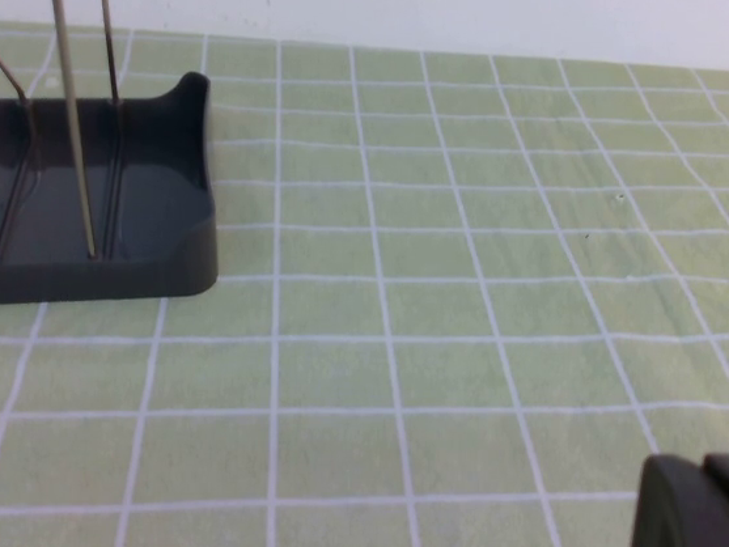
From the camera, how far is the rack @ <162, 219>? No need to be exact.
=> ~40 cm
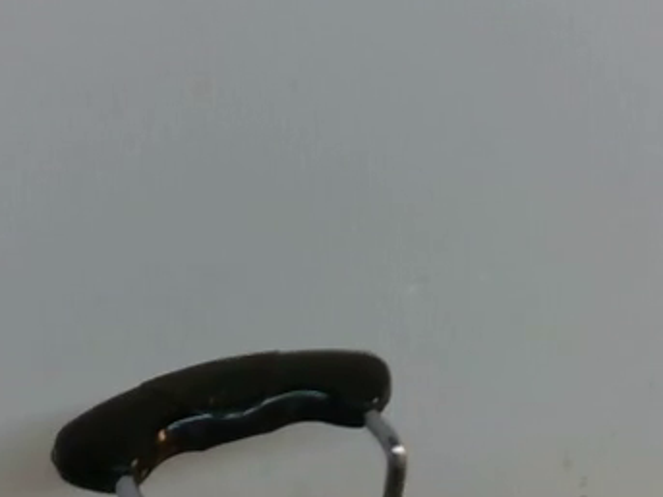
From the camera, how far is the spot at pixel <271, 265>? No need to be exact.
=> ~34 cm
